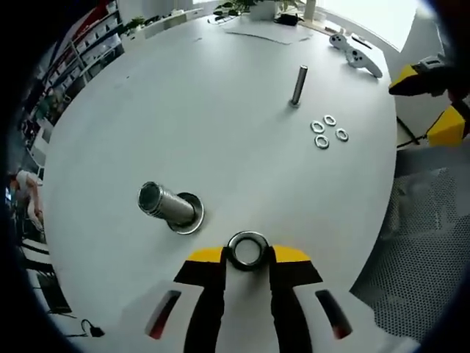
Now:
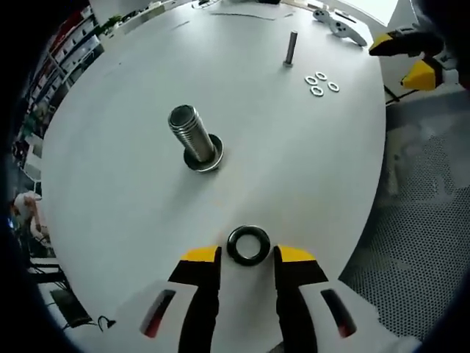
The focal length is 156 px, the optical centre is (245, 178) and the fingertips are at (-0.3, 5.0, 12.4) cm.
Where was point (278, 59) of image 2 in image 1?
[285, 96]
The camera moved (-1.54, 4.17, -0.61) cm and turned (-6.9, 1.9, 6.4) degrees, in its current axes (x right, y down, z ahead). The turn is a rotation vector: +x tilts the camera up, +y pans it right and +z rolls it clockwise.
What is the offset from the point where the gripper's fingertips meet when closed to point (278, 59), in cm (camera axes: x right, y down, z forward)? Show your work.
Same point in image 1: (285, 96)
Lens distortion: too large to triangulate
Estimated depth ≈ 18.8 cm
Right of the camera ≈ 5.2 cm
Down from the camera ≈ -18.8 cm
From the fingertips = (right, down, depth) − fingertips = (5.2, -18.8, 18.8) − (-0.3, 5.0, 12.4) = (5.5, -23.8, 6.4) cm
Between the fingers? no
